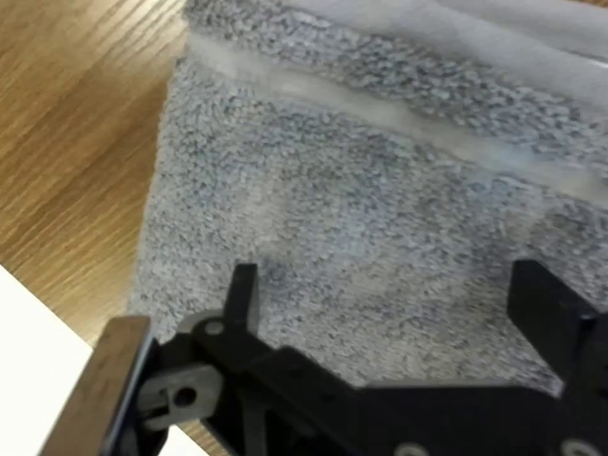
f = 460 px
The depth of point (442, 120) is 15.1 centimetres.
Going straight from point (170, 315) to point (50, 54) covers 10.9 centimetres.
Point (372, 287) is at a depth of 17.5 centimetres.
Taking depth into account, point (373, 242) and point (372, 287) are 1.9 centimetres apart.
